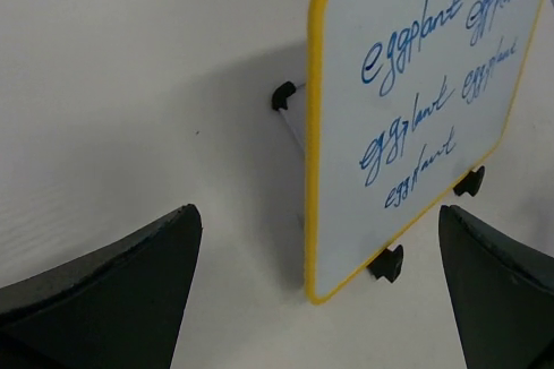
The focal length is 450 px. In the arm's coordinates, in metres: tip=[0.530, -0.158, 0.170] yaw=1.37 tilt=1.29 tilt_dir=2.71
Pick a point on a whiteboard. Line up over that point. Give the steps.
Whiteboard: pixel (419, 35)
Spot straight below the gripper: (167, 258)
Gap right in the image ≈ 0.084 m
Gap up in the image ≈ 0.120 m
Image right, in the arm's axes = (cos(yaw), sin(yaw)) = (cos(1.37), sin(1.37)) = (0.199, 0.980)
Image up, in the arm's axes = (-sin(yaw), cos(yaw)) = (-0.980, 0.199)
Move = gap right × image right + gap up × image up = 0.084 × (0.199, 0.980) + 0.120 × (-0.980, 0.199) = (-0.101, 0.106) m
Target = tip + move = (0.530, -0.158) + (-0.101, 0.106) = (0.429, -0.052) m
Length of the move = √((-0.101)² + 0.106²) = 0.146 m
Lined up before moving (within 0.02 m)? 0.146 ≥ 0.02, so no
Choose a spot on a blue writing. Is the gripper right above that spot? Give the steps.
Blue writing: pixel (482, 13)
Spot straight below the gripper: (167, 258)
Gap right in the image ≈ 0.149 m
Gap up in the image ≈ 0.166 m
Image right, in the arm's axes = (cos(yaw), sin(yaw)) = (cos(1.37), sin(1.37)) = (0.199, 0.980)
Image up, in the arm's axes = (-sin(yaw), cos(yaw)) = (-0.980, 0.199)
Move = gap right × image right + gap up × image up = 0.149 × (0.199, 0.980) + 0.166 × (-0.980, 0.199) = (-0.133, 0.179) m
Target = tip + move = (0.530, -0.158) + (-0.133, 0.179) = (0.397, 0.021) m
Length of the move = √((-0.133)² + 0.179²) = 0.223 m
Lined up (within 0.02 m)? 0.223 ≥ 0.02, so no
